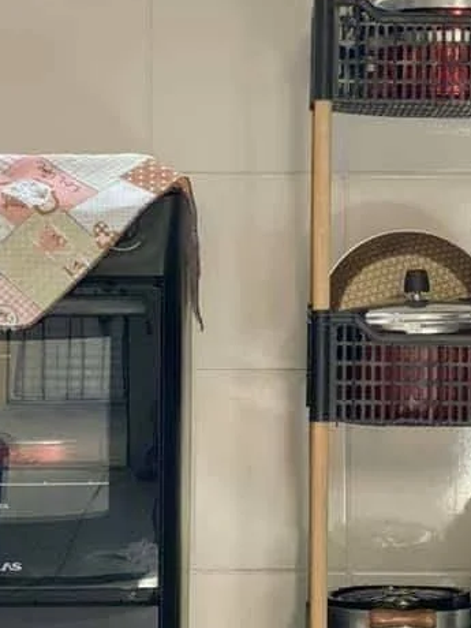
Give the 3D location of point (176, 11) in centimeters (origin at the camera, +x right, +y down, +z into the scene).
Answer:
(-9, -48, 244)

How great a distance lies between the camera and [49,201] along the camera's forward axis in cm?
189

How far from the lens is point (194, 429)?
2.47 metres

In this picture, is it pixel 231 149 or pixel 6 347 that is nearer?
pixel 6 347

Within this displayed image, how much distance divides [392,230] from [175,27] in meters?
0.47

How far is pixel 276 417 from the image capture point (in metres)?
2.47

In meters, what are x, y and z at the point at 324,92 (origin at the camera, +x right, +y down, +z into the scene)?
(0.12, -0.29, 2.02)

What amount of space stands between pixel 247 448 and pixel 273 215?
14.7 inches

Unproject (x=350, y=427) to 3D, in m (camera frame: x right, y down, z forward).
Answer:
(0.18, 0.18, 2.46)

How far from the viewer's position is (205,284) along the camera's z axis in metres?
2.46

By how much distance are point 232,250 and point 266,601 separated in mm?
556

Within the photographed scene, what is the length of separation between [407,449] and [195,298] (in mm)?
431

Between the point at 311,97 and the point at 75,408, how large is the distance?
0.51 metres

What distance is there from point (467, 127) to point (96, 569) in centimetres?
96

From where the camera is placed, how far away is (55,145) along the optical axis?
2.45 m

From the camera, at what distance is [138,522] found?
1929mm

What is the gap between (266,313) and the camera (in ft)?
8.08

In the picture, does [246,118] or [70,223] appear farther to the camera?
[246,118]

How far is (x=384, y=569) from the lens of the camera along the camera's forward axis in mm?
2468

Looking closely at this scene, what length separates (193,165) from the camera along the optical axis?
2.45m
